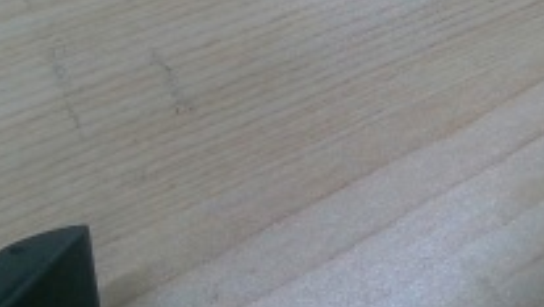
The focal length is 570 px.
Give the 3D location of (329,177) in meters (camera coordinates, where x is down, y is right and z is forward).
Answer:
(0.005, 0.011, 0.110)

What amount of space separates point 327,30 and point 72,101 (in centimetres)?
5.7

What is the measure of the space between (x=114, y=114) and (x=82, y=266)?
1.92 inches

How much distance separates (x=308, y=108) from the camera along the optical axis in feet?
0.391

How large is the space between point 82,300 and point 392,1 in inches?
3.72

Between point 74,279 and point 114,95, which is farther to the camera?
point 114,95

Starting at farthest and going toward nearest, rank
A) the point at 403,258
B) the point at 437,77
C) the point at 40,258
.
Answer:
1. the point at 437,77
2. the point at 403,258
3. the point at 40,258

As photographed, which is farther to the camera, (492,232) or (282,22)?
(282,22)

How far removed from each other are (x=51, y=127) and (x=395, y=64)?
0.239 feet

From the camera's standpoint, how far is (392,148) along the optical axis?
0.113 metres

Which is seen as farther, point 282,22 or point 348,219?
point 282,22

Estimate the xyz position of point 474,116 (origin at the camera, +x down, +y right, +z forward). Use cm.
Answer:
(-0.7, 4.1, 11.5)

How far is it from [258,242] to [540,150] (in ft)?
0.191

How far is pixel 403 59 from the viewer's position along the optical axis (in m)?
0.124

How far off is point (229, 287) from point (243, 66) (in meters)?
0.050

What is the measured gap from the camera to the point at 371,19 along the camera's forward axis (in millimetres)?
131

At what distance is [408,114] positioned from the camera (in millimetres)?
117

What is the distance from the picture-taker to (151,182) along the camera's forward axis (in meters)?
0.113

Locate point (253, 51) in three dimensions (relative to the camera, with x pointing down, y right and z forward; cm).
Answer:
(-2.2, -0.4, 12.8)

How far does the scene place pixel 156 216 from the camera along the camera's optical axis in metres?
0.108

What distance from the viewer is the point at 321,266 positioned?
0.101 meters

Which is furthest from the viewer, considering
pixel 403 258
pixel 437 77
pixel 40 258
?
pixel 437 77

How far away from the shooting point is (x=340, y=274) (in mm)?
99
